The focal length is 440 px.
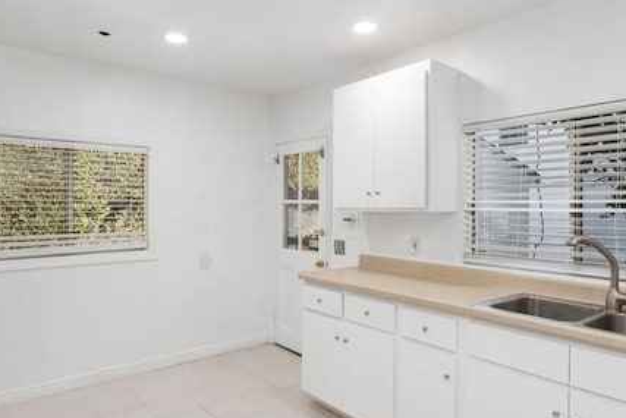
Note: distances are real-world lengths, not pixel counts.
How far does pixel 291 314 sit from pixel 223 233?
1018mm

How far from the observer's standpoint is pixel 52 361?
3248 mm

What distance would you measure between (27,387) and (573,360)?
3450 mm

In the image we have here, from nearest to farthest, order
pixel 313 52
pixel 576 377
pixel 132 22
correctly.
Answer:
pixel 576 377 < pixel 132 22 < pixel 313 52

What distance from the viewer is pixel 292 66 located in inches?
141

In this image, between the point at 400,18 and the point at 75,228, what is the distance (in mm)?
2801

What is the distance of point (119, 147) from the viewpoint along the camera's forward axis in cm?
358

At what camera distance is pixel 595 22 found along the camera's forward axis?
7.60 feet

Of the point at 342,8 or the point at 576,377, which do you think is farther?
the point at 342,8

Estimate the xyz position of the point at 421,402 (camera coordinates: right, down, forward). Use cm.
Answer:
(57, 102, 236)

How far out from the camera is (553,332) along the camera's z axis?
1.86m

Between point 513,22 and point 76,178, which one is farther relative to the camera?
point 76,178

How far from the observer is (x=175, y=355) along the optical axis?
12.7 ft

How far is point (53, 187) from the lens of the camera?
3.28 metres

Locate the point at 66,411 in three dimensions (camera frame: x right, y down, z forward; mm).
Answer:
(-1695, 1389, 2994)

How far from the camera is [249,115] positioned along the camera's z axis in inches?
173

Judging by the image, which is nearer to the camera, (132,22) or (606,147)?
(606,147)

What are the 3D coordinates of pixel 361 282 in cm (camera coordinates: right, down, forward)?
(30, 46, 282)

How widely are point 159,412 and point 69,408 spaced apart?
648 millimetres

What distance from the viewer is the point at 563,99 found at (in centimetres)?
244

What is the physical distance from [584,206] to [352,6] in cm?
166

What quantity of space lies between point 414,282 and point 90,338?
2521mm

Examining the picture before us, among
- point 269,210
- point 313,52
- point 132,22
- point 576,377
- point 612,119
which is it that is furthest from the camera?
point 269,210
